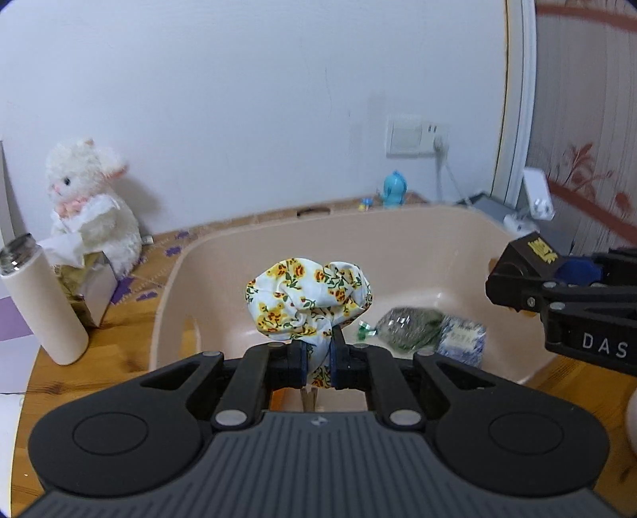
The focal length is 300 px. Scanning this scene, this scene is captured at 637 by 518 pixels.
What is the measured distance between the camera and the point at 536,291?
12.0 cm

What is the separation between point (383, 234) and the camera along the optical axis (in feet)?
0.955

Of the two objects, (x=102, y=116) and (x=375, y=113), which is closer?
(x=102, y=116)

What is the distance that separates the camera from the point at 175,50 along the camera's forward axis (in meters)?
0.351

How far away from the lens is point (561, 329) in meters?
0.087

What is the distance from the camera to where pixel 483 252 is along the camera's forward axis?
0.282m

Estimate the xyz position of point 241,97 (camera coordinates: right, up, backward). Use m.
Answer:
(-0.134, 0.276, -0.440)

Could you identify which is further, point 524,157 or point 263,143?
point 524,157

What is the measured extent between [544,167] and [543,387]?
68.1 cm

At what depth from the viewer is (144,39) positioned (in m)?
0.316

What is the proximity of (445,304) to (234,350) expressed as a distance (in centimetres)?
24.3

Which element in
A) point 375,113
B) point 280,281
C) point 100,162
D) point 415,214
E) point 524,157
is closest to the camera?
point 280,281

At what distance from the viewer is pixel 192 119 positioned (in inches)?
16.87

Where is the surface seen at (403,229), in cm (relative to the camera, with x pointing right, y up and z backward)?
(8.4, 3.2, -29.3)

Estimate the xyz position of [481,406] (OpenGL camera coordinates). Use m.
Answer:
(0.039, -0.035, -0.058)

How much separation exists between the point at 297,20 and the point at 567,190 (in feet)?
2.469

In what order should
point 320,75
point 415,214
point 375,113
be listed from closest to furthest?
point 415,214 < point 320,75 < point 375,113

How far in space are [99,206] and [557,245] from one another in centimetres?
88.5

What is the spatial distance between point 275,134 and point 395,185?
244mm

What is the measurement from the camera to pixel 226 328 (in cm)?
28.1

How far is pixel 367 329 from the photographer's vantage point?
0.298m

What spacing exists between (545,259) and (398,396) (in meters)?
0.140

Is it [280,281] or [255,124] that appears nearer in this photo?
[280,281]
